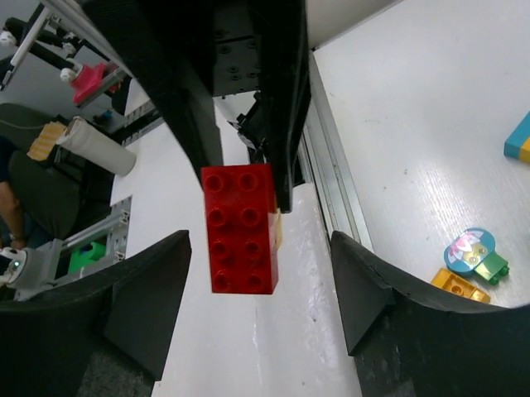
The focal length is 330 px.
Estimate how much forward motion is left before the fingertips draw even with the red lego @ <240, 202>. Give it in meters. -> 0.015
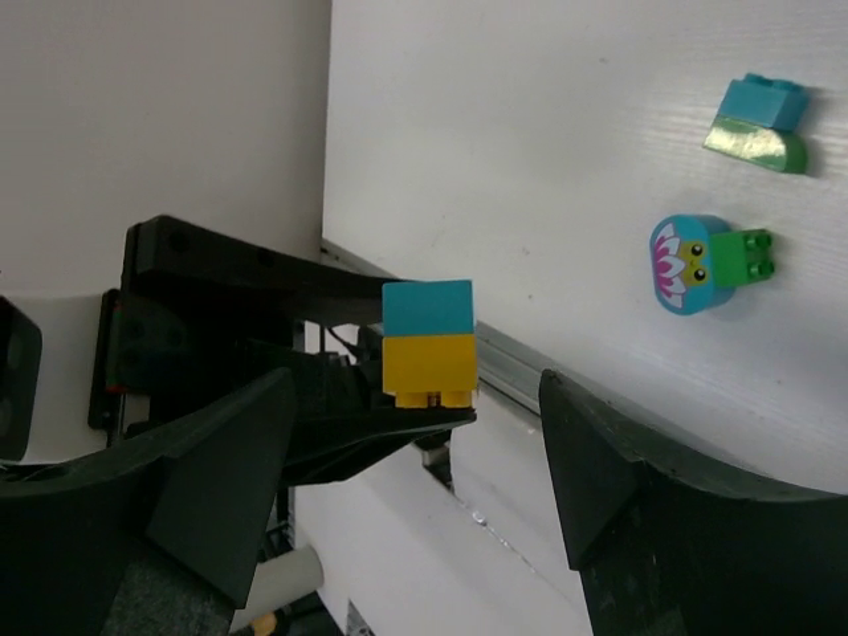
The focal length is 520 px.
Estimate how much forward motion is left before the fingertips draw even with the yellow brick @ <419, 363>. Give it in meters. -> 0.020
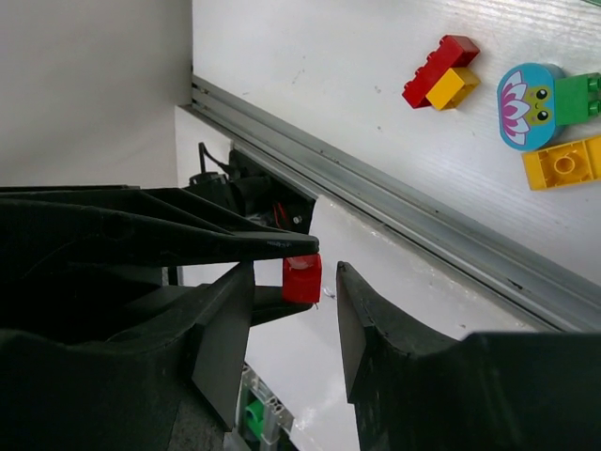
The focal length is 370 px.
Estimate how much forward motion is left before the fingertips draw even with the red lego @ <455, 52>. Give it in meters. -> 0.216
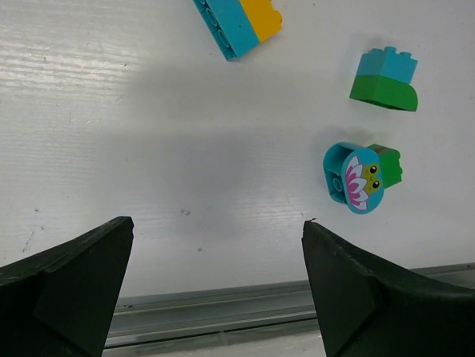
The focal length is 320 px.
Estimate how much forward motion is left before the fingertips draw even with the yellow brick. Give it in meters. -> 0.147
